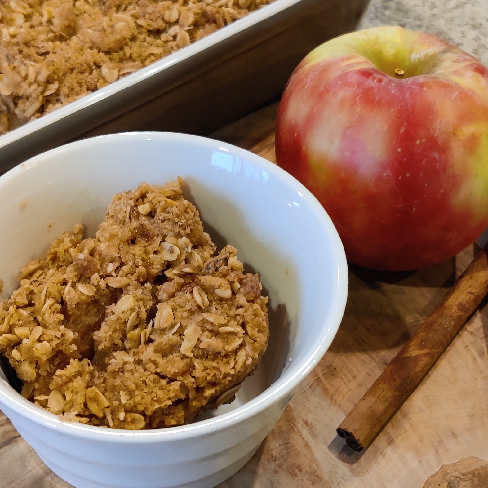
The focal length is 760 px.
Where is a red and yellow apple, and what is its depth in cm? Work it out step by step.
Pixel: (397, 144)
Opposite edges: (324, 44), (471, 241)
Apparent size = √((471 - 324)² + (241 - 44)²) = 246 px
Real size ≈ 7.4 cm
Distance = focal length · real size / apparent size = 760 · 7.4 / 246 = 22.9 cm
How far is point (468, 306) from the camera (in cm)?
23.0
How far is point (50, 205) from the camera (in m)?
0.211
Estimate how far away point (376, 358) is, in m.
0.228
